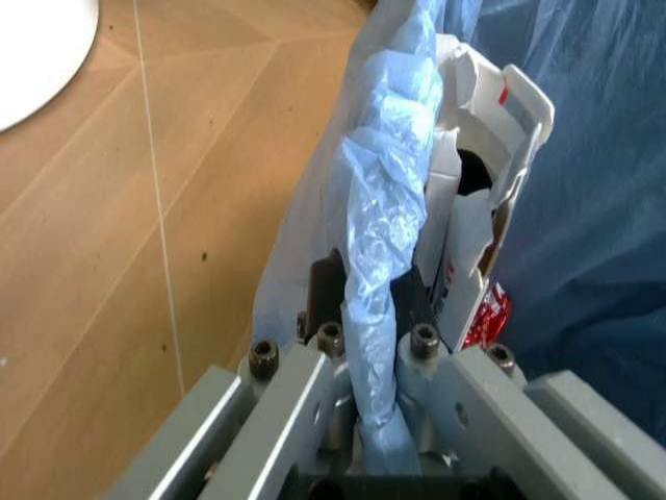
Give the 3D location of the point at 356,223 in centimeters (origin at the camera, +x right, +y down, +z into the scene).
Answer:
(0.7, -0.6, 9.4)

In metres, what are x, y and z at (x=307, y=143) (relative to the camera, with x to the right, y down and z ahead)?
(-0.034, -0.115, 0.474)

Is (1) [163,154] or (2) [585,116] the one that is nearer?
(2) [585,116]

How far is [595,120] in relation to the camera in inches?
6.73

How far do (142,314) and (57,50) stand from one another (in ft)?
0.90

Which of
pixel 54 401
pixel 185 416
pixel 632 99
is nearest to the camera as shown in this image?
pixel 185 416

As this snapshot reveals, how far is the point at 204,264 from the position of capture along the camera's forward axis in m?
0.39

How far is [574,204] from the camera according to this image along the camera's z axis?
0.634 ft

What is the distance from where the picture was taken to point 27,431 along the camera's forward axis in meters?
0.31

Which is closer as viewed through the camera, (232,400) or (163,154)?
(232,400)

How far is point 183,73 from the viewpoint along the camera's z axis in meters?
0.48

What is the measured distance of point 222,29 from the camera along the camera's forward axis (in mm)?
521

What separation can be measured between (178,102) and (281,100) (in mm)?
142

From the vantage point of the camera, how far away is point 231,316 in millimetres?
379

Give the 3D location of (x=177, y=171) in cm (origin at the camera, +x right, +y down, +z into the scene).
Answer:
(-19.6, -7.7, 42.6)

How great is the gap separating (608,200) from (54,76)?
569 mm

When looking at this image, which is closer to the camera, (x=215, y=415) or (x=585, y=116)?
(x=215, y=415)

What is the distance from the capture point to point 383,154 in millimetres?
97

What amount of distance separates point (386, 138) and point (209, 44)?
0.50 metres

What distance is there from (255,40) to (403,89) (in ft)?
1.61

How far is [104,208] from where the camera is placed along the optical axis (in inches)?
15.52

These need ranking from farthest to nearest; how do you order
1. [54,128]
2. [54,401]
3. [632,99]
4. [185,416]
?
[54,128] > [54,401] > [632,99] > [185,416]

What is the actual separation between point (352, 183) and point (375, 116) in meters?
0.02
